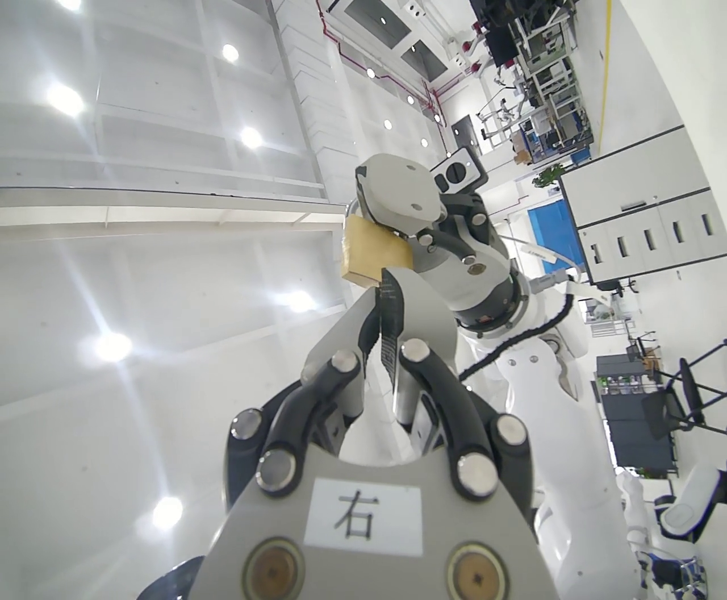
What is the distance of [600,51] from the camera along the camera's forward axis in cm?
307.7

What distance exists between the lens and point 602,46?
292.3cm

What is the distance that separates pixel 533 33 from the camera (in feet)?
11.937

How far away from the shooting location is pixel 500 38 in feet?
13.182

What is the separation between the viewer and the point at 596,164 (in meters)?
1.610

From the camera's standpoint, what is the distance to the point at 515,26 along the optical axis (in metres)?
3.798

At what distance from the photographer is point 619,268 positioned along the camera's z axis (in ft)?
5.323

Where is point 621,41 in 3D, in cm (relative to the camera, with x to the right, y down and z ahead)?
(246.1, -233.0, 230.1)

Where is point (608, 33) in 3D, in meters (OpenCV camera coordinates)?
(2.575, -2.649, 2.544)

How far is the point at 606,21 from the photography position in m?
2.449

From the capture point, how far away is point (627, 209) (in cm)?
155.1
